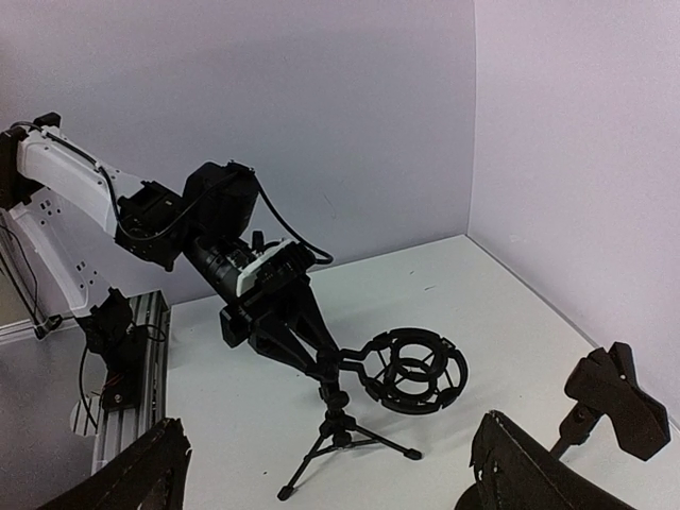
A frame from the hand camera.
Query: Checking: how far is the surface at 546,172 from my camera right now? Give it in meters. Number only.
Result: 0.588
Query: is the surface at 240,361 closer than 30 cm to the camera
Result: No.
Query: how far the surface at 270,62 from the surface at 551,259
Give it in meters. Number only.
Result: 0.641
